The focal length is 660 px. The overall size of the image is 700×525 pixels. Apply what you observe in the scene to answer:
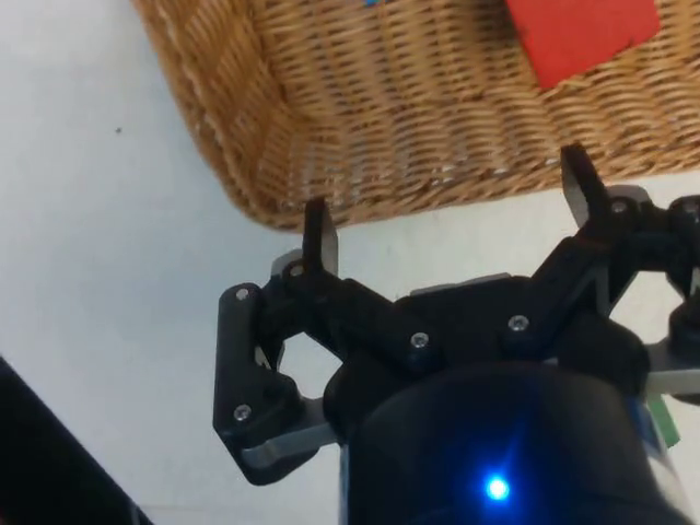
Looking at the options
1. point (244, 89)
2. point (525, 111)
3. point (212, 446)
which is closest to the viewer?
point (244, 89)

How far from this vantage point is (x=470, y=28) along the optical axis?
12.25 inches

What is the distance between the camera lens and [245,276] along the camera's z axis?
434 millimetres

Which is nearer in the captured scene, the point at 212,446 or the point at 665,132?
the point at 665,132

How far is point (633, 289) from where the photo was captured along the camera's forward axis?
0.450 meters

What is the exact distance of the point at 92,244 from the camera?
412mm

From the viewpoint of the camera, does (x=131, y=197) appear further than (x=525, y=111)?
Yes

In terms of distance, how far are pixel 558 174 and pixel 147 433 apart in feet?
1.311

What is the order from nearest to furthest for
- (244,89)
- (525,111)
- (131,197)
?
(244,89)
(525,111)
(131,197)

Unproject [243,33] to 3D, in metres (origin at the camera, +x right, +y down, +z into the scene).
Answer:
(-0.049, -0.109, 0.302)

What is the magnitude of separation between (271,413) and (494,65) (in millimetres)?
239

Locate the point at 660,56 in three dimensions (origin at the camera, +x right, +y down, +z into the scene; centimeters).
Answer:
(14.8, -10.5, 32.4)

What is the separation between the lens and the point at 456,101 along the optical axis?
1.100 ft

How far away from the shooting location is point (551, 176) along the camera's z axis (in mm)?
312

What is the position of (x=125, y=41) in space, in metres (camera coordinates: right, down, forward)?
(-0.110, -0.114, 0.326)

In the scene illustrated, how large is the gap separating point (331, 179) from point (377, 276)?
0.115 m

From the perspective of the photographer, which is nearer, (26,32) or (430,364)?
(430,364)

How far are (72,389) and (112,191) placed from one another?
198 mm

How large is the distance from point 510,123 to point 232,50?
13.6 centimetres

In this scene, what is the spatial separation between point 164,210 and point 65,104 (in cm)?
7.9

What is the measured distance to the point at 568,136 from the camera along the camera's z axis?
31.8 centimetres

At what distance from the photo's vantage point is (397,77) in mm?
326

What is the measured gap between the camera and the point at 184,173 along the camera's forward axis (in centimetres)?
37.8
